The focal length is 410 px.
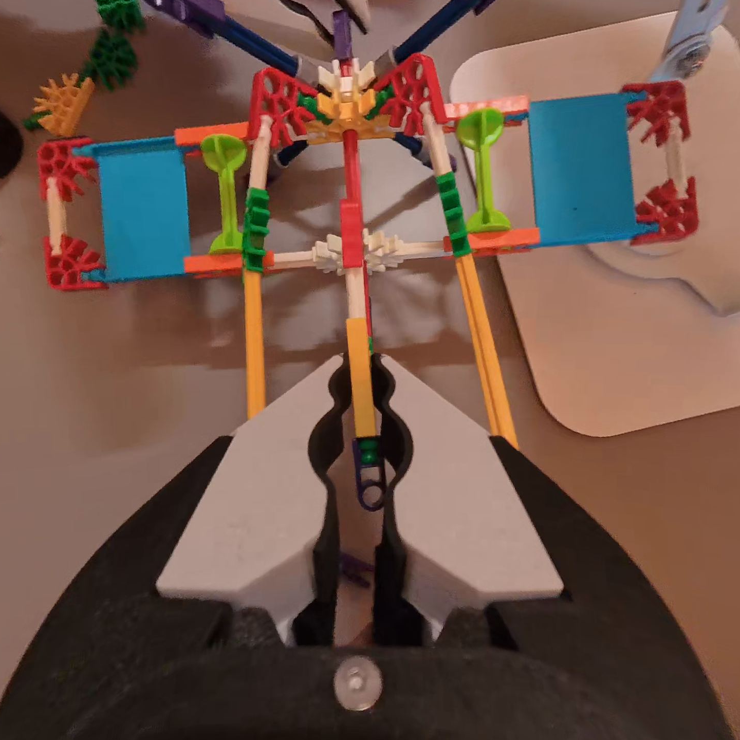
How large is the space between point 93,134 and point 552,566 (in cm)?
30.6

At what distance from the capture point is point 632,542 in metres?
0.198

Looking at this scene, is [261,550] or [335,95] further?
[335,95]

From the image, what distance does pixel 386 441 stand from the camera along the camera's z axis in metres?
0.108

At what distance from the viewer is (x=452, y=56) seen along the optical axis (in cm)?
25.7

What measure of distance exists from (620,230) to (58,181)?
0.232 meters

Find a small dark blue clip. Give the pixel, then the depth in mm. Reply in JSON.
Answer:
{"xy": [369, 482], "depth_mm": 134}

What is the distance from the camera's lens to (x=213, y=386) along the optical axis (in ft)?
0.698

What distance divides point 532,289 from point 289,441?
17.7 cm

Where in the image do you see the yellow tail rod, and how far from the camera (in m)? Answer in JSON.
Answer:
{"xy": [360, 384], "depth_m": 0.132}

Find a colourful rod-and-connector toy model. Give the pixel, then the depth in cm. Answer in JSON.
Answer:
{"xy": [350, 245], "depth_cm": 14.2}

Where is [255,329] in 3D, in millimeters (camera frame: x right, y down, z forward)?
(-40, -14, 145)

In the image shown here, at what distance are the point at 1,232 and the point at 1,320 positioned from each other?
0.166 ft

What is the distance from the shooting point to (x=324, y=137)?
0.583ft

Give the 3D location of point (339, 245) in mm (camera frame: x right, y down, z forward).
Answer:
(-11, -44, 152)

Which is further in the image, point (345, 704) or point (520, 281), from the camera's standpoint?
point (520, 281)

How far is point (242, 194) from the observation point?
0.788ft

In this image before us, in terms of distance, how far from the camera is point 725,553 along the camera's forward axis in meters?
0.197

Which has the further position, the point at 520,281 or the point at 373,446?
the point at 520,281

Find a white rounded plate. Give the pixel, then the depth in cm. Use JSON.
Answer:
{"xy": [644, 303], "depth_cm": 22.1}

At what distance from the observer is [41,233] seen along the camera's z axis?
230 millimetres
